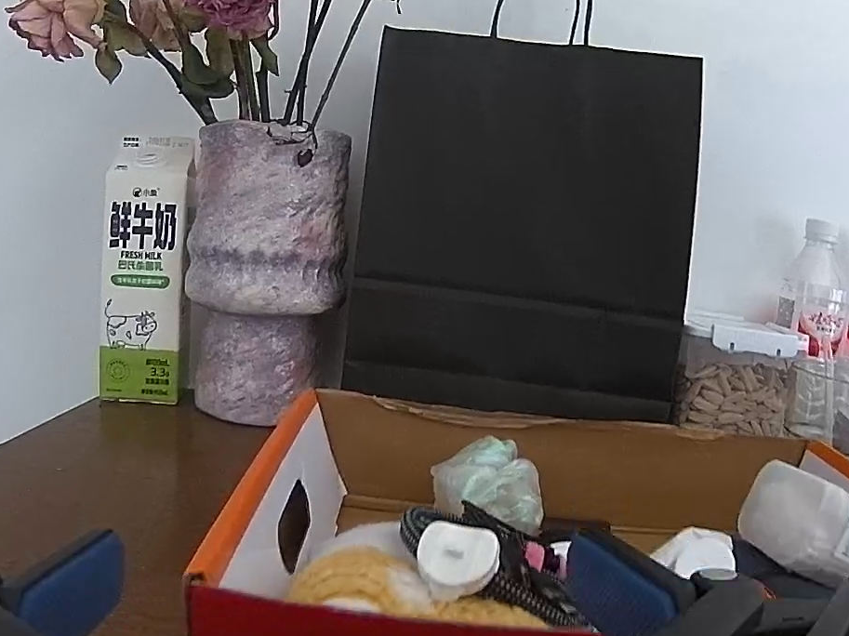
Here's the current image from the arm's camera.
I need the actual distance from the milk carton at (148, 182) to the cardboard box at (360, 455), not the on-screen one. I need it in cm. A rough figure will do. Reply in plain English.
The distance separating the milk carton at (148, 182) and the cardboard box at (360, 455) is roughly 31 cm.

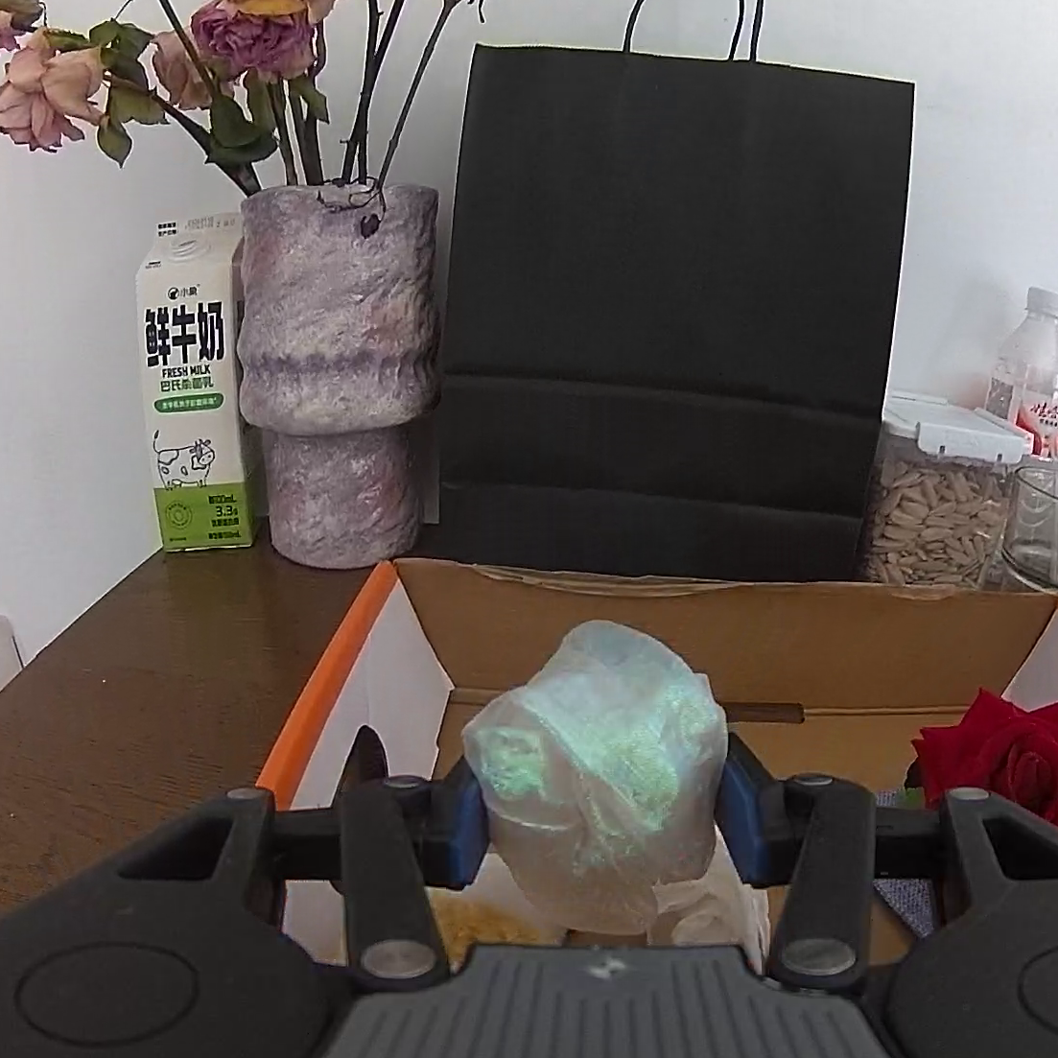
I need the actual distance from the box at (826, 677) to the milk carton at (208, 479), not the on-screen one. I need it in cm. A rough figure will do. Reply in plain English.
The distance separating the box at (826, 677) and the milk carton at (208, 479) is roughly 41 cm.

